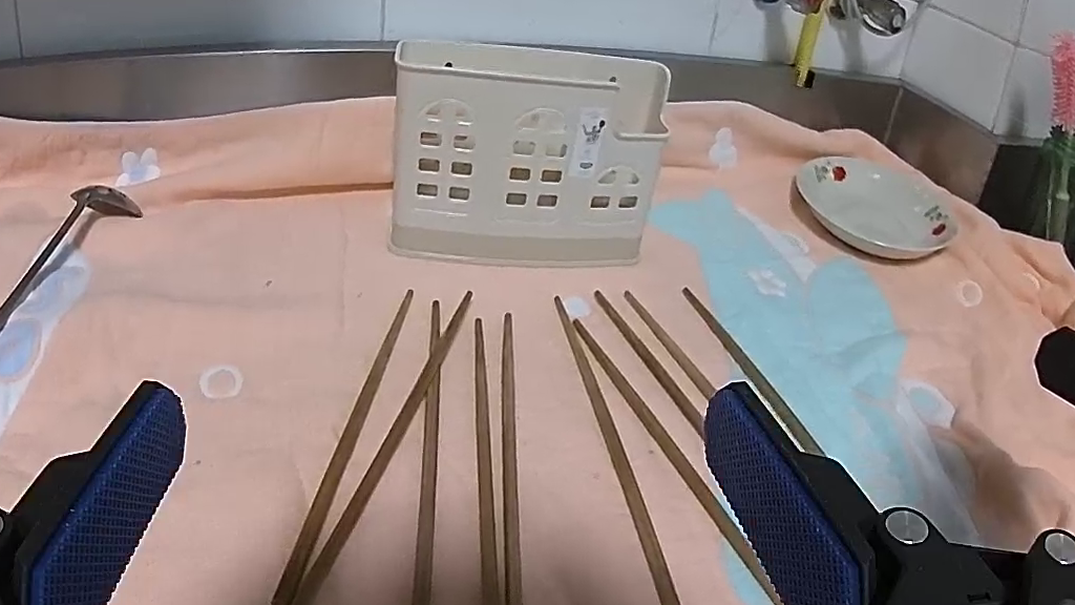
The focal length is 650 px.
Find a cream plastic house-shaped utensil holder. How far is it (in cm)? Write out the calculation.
Position in the image: (528, 155)
Opposite edges: (394, 148), (659, 163)
Size in the image = sqrt((659 - 394)^2 + (163 - 148)^2) = 265 px
Physical size ≈ 18.6 cm
Depth = focal length * physical size / size in the image = 650 * 18.6 / 265 = 45.6 cm
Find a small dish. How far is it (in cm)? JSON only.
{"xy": [884, 212], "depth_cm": 56.7}
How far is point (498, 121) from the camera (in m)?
0.416
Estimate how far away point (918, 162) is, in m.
0.642
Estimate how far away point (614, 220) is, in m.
0.461
